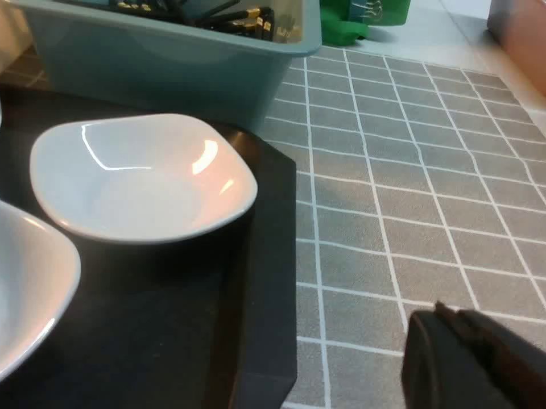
Depth reading at the grey table at (422, 170)? Answer in cm. Leave out the unit.
=> 46.1
Determine whether point (107, 266) or point (367, 149) is closer to the camera.
=> point (107, 266)
Please identify which of point (96, 362) and point (41, 141) is nearest the camera.
=> point (96, 362)
Point (355, 125) is how far from the camera? Answer in cm. Leave out the unit.
=> 50.7
Ranking point (252, 208) and point (281, 98) by distance from the camera, which comes out farther?
=> point (281, 98)
If I drew a straight line from point (96, 362) to point (41, 141), how long would it be? Answer in cm. Leave out the unit.
=> 15.3
